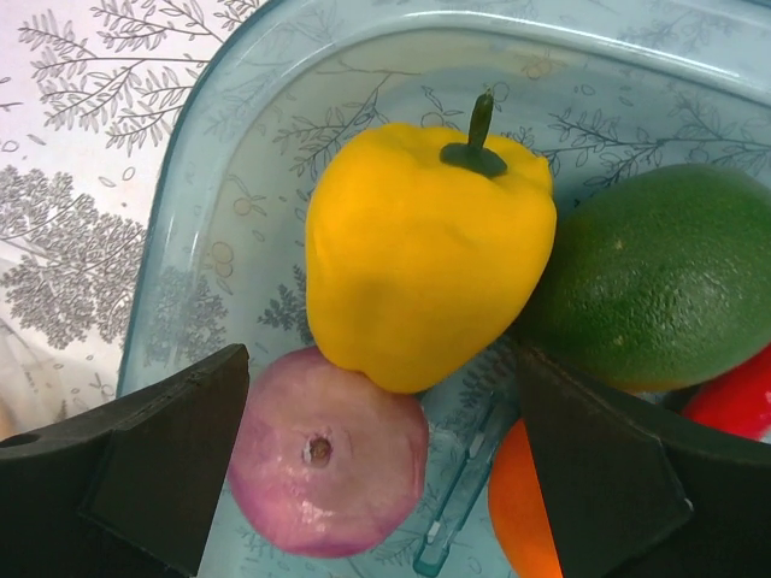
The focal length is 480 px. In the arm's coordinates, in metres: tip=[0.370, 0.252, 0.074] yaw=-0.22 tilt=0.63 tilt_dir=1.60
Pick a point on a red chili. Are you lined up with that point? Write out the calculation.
Red chili: at (731, 403)
Where the gripper would land if lowered straight down: (382, 353)
Gap right in the picture ≈ 0.119 m
Gap up in the picture ≈ -0.024 m
Picture right, in the arm's axes = (cos(yaw), sin(yaw)) = (cos(-0.22), sin(-0.22)) = (0.976, -0.218)
Picture up, in the arm's axes = (-sin(yaw), cos(yaw)) = (0.218, 0.976)
Move = gap right × picture right + gap up × picture up = 0.119 × (0.976, -0.218) + (-0.024) × (0.218, 0.976) = (0.111, -0.049) m
New position = tip + move = (0.370, 0.252) + (0.111, -0.049) = (0.481, 0.203) m
Length of the move = √(0.111² + (-0.049)²) = 0.121 m
Lined up (within 0.02 m)? 0.121 ≥ 0.02, so no
